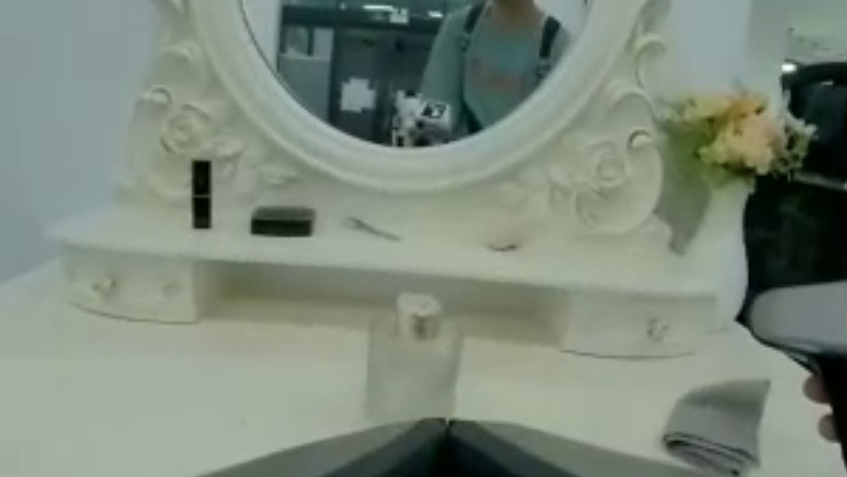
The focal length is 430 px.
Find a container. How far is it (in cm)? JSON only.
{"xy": [422, 357], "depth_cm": 26.6}
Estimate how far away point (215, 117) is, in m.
0.441
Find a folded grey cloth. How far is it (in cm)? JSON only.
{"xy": [715, 421], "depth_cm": 27.5}
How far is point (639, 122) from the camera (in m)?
0.481
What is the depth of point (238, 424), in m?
0.260
